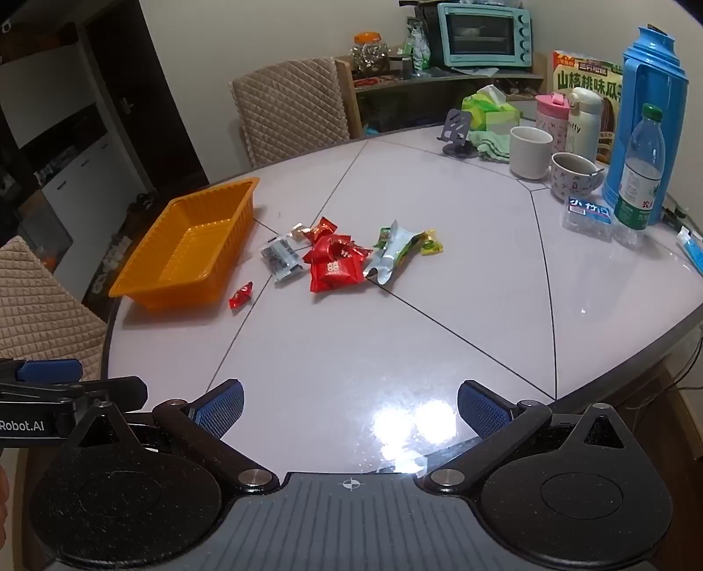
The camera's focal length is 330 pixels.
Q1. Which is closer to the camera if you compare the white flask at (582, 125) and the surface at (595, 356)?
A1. the surface at (595, 356)

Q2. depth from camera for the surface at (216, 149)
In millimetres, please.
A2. 1430 millimeters

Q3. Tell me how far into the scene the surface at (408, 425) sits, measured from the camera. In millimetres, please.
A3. 299 millimeters

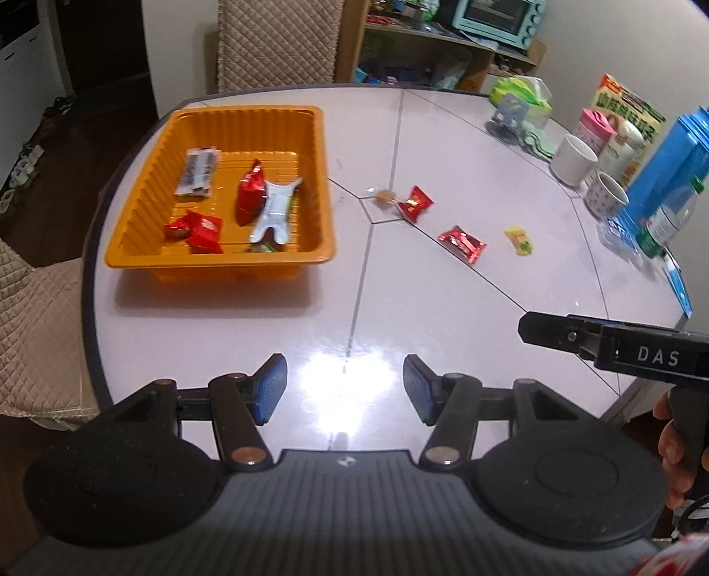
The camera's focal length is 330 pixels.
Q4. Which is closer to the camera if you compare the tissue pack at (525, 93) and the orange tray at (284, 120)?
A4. the orange tray

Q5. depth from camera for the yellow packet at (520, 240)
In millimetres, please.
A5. 418 millimeters

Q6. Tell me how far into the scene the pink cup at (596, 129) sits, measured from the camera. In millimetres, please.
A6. 510 millimeters

